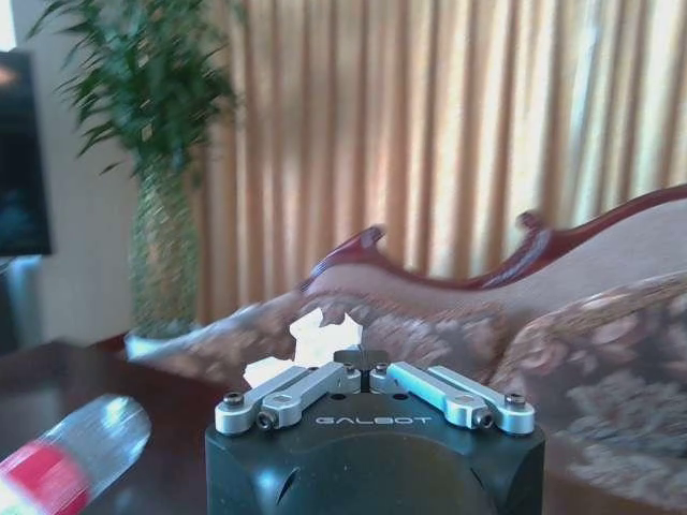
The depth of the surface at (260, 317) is 1.47 m.
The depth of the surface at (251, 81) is 2.38 m.
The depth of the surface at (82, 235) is 2.44 m.
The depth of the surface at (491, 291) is 1.47 m.
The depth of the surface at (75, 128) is 2.34 m.
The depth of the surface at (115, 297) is 2.66 m.
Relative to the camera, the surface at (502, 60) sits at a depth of 1.83 m.
